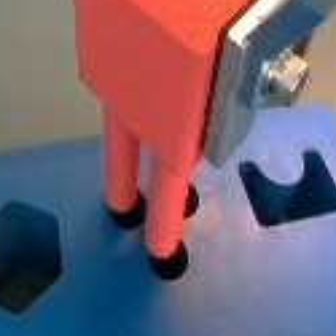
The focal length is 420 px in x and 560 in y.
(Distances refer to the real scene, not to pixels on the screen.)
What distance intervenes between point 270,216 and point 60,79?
16.5 cm

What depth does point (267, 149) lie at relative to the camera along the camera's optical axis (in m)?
0.234

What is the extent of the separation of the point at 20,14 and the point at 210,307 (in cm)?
24.5

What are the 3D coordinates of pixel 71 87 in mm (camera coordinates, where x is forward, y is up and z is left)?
(302, 44, 71)

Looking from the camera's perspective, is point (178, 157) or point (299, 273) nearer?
point (178, 157)

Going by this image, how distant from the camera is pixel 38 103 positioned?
11.40 inches

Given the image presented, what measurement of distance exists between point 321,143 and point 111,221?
124 millimetres

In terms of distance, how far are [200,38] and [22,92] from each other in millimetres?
213

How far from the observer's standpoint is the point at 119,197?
0.188 metres

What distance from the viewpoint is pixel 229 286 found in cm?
19.1

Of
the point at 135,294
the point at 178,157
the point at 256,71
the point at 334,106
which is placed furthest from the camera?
the point at 334,106

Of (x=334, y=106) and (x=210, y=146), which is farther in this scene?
(x=334, y=106)

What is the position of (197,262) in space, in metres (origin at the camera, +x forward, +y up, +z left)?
(0.194, -0.032, -0.013)

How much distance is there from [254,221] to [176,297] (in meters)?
0.051

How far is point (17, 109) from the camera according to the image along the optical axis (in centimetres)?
28.4

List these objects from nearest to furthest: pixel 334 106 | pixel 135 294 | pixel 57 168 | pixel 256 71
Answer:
pixel 256 71 < pixel 135 294 < pixel 57 168 < pixel 334 106

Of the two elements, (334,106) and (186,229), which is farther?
(334,106)

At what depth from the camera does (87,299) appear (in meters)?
0.177

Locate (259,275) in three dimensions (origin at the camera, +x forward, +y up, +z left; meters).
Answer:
(0.196, -0.037, -0.041)

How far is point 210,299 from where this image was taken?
0.186 metres

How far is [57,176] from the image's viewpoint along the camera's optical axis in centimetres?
20.4

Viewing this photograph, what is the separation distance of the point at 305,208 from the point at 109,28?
0.167m

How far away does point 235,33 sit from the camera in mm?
108
